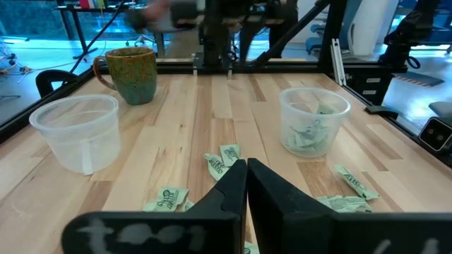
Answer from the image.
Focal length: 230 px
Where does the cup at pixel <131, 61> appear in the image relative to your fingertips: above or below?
above
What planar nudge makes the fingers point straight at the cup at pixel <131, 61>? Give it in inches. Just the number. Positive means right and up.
-8.3, 1.1
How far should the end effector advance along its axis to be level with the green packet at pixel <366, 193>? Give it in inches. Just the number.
6.4
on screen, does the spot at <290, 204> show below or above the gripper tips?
below
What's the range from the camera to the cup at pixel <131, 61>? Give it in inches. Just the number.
18.5
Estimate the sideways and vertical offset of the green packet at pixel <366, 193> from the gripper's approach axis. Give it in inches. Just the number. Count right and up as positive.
7.0, -5.2
